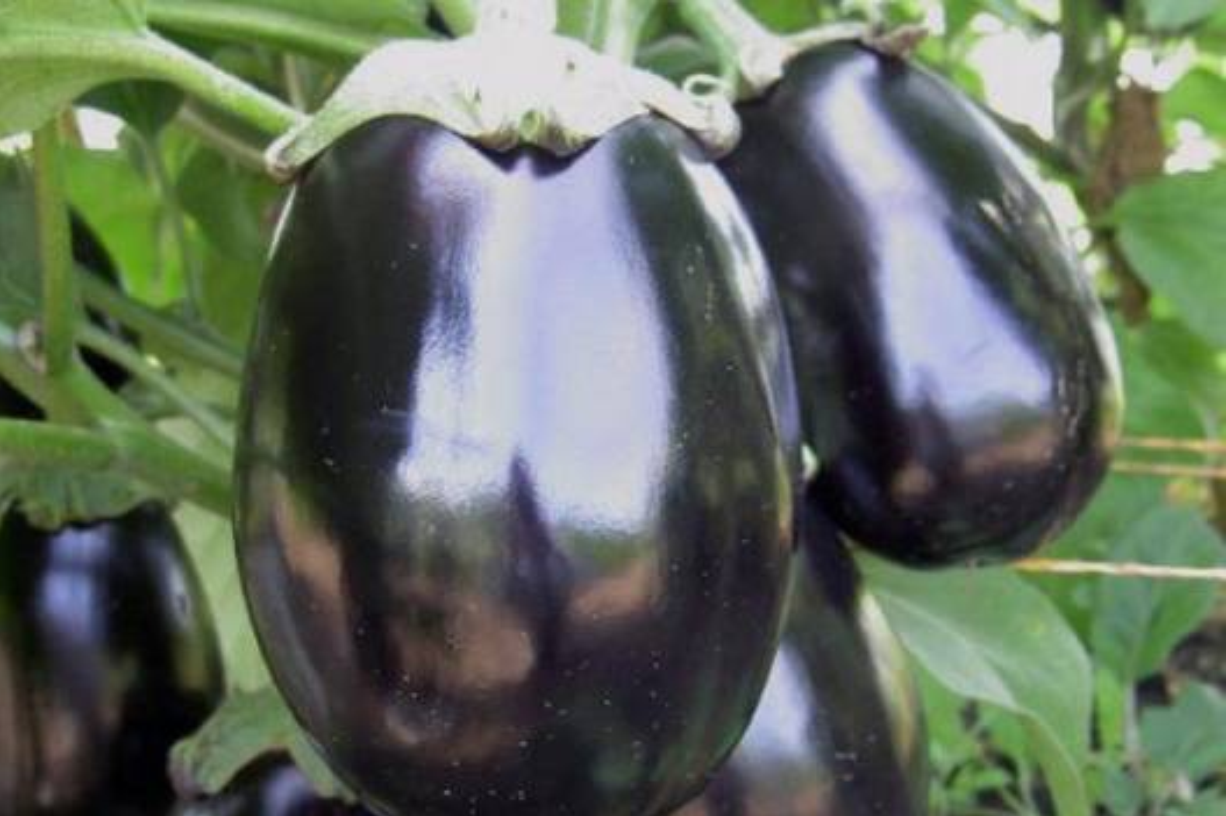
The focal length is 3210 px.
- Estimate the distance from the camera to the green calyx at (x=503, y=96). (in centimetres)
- 60.1 cm.
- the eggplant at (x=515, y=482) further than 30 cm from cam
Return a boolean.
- True
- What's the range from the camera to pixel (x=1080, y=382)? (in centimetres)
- 73.4 cm.
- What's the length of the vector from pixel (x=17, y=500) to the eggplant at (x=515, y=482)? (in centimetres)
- 37.5 cm.
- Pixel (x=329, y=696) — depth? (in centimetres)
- 60.7 cm.
